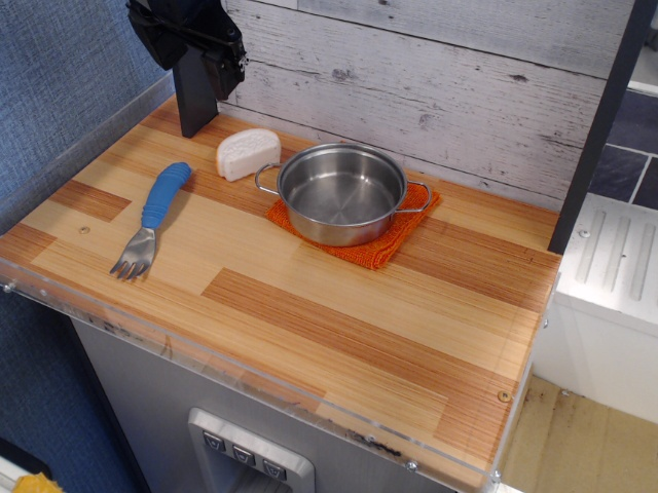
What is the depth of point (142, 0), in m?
0.41
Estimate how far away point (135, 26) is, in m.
0.44
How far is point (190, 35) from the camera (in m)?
0.42
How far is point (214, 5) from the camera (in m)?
0.41
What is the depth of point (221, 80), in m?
0.43
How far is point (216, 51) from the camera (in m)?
0.41
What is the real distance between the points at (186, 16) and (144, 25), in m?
0.05
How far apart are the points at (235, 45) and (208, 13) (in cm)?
3.2
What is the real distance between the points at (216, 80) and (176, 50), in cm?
6.6
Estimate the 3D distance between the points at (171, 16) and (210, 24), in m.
0.03
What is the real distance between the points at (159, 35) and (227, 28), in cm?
7.5
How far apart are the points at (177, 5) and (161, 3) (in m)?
0.01
